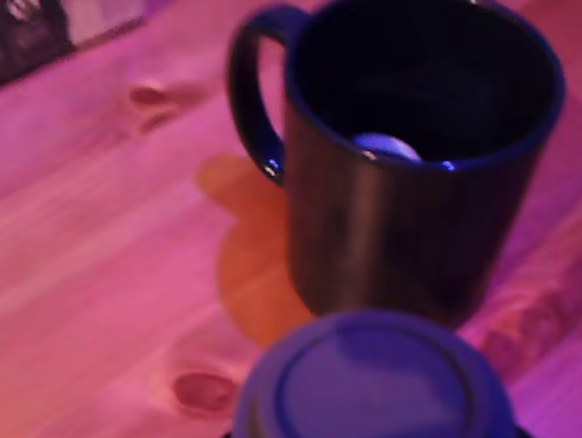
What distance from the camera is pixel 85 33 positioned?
35.6 cm

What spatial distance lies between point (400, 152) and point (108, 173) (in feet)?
0.418

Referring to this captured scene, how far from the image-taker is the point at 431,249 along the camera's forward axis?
0.721 feet

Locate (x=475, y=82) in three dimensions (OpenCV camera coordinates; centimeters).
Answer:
(6.3, -4.7, 25.0)

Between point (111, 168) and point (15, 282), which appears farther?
point (111, 168)

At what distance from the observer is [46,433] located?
0.244 m

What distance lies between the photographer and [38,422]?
247mm

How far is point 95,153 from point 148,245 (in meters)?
0.055

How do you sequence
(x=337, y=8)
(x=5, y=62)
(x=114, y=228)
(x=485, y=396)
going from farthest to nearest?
1. (x=5, y=62)
2. (x=114, y=228)
3. (x=337, y=8)
4. (x=485, y=396)

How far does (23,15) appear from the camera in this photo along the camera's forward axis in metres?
0.327

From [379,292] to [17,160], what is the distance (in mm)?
170

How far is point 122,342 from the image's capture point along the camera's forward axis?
265mm

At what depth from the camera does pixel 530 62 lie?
0.227 metres

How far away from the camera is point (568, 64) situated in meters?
0.363

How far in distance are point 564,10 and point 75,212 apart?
0.271 meters

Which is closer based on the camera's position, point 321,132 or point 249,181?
point 321,132

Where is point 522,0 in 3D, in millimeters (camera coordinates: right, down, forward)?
(125, -118, 395)

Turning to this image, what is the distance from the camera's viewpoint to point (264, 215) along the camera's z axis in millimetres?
301

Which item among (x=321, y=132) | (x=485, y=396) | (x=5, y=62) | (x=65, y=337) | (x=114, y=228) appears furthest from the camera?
(x=5, y=62)

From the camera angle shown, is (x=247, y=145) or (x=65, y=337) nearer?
(x=65, y=337)

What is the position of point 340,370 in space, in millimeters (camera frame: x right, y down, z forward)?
(6, 20, 95)

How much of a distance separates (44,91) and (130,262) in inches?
4.17

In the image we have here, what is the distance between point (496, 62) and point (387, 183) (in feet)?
0.237
